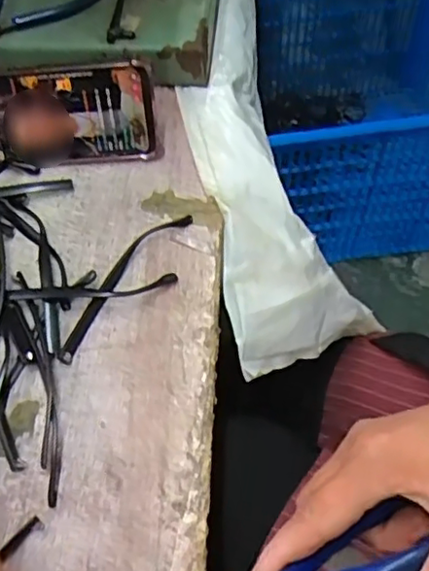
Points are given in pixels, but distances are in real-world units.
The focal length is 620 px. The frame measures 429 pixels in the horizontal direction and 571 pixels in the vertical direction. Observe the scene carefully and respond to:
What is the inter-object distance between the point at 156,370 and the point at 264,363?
9.7 cm

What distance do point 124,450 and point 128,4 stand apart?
36.1cm

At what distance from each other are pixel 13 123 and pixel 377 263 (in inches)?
38.47

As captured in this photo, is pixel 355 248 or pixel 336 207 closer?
pixel 336 207

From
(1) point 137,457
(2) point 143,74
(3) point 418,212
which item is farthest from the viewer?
(3) point 418,212

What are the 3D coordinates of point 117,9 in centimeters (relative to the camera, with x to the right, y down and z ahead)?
(-8.0, -22.7, 49.6)

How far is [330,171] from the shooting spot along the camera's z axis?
1.036 metres

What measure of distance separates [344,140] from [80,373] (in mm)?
670

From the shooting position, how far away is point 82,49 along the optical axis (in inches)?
19.74

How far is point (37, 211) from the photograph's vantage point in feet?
1.512

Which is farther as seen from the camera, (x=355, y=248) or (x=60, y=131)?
(x=355, y=248)

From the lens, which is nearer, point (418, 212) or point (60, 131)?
point (60, 131)

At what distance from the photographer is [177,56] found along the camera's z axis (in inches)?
19.46

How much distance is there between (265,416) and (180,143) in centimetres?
22.9

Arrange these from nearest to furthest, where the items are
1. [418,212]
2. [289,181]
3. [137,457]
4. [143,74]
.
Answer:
[137,457] → [143,74] → [289,181] → [418,212]

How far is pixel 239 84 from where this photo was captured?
1.765 ft

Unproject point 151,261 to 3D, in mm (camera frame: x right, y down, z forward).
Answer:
(-45, -17, 439)

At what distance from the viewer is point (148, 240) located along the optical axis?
0.445m

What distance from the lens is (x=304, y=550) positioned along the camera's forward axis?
0.274m

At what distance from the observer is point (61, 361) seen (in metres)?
0.400

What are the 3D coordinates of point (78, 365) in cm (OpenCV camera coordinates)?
(-8.8, 5.2, 40.2)

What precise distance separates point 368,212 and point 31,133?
0.829m

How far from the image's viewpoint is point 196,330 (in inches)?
16.25
